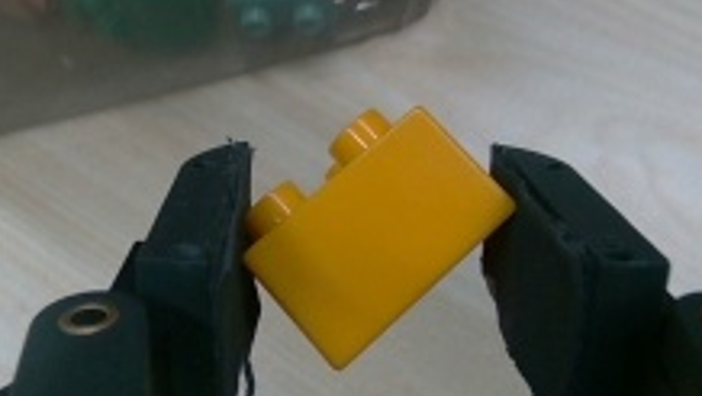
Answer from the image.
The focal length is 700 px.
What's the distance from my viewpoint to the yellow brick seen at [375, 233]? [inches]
Approximately 3.5 in.
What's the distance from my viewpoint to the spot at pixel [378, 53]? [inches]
Approximately 8.7 in.
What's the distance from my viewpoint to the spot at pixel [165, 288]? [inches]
Approximately 2.9 in.
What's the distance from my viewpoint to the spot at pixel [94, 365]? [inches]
Approximately 2.4 in.
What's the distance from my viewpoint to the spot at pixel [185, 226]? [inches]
Approximately 3.1 in.
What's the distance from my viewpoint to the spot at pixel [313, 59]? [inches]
Approximately 8.7 in.
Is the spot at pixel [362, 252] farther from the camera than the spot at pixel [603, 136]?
No.
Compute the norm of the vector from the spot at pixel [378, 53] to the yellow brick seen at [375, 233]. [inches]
Approximately 5.6 in.
